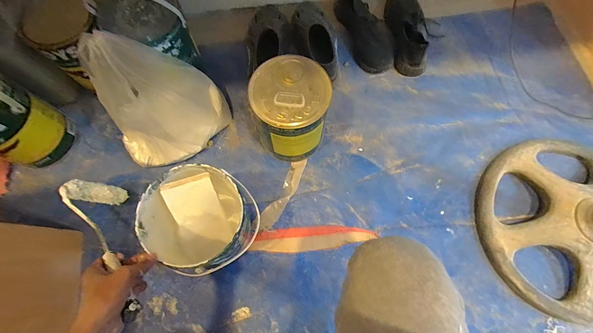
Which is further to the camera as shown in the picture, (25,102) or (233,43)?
(233,43)

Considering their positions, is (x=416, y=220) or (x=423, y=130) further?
(x=423, y=130)

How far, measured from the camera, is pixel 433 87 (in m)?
0.79

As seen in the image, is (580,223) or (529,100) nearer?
(580,223)

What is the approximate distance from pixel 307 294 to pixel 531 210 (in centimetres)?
56.7

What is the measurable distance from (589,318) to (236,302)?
0.74 m

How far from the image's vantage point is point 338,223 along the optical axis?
683 millimetres

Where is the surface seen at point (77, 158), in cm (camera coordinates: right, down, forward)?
(-54.4, -2.0, 71.2)

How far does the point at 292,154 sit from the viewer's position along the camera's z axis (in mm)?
677

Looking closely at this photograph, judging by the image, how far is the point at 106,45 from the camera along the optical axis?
1.552 ft

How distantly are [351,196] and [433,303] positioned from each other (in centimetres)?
42.3

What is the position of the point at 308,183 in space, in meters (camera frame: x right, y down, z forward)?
(0.030, 0.042, 0.717)

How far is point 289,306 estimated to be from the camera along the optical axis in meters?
0.63

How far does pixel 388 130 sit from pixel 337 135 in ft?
0.44

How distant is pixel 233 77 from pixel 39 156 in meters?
0.51

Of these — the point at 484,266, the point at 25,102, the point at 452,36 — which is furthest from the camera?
the point at 452,36

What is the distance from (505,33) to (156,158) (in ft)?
3.38

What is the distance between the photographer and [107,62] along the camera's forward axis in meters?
0.48

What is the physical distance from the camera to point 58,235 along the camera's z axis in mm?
612

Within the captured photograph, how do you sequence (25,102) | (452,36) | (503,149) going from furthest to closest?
(452,36), (503,149), (25,102)

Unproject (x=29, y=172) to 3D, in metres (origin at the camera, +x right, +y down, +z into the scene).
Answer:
(-0.641, 0.015, 0.690)

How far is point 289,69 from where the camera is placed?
57.9cm

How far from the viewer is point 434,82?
31.22 inches
